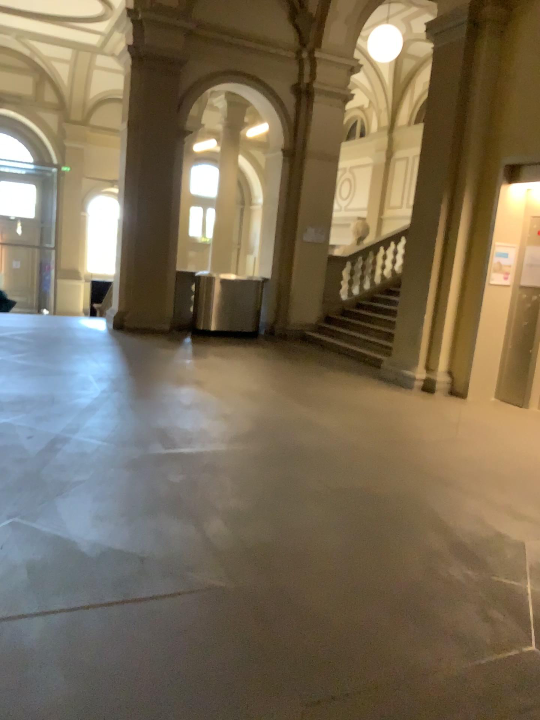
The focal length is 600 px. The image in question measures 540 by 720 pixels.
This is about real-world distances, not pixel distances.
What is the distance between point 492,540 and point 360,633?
4.14 feet

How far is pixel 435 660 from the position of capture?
2.24 meters

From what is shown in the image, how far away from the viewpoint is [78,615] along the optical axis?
90.0 inches

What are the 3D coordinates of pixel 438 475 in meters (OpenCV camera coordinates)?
(1.18, 0.82, 4.24)

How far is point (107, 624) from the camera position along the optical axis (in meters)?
2.25

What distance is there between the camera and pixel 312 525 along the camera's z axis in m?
3.24

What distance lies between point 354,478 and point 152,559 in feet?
5.52

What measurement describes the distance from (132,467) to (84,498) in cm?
54

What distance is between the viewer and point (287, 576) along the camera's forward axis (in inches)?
106

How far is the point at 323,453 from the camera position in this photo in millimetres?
4469

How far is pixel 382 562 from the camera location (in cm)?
292

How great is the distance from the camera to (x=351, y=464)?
169 inches

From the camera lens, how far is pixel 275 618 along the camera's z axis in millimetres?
2383

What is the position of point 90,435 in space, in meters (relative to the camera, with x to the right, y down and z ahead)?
(-1.30, 0.56, 4.32)

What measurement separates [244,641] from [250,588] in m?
0.36

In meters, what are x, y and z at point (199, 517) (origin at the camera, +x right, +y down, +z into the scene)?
(-0.38, 0.85, 3.21)
